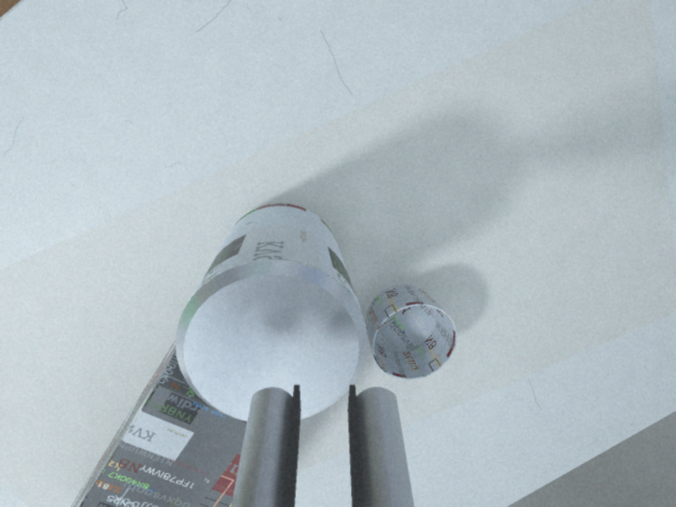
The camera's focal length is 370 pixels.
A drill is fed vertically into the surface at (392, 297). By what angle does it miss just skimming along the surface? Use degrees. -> 4
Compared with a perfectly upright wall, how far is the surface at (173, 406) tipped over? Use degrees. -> 90
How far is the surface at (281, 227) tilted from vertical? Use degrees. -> 0
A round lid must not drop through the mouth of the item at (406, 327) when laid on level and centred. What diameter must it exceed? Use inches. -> 2.1
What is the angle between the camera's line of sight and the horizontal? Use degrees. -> 70
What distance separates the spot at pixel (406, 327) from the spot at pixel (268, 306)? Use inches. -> 6.1
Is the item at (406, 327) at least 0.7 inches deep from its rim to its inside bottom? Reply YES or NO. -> YES
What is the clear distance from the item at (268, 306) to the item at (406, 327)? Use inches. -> 1.2
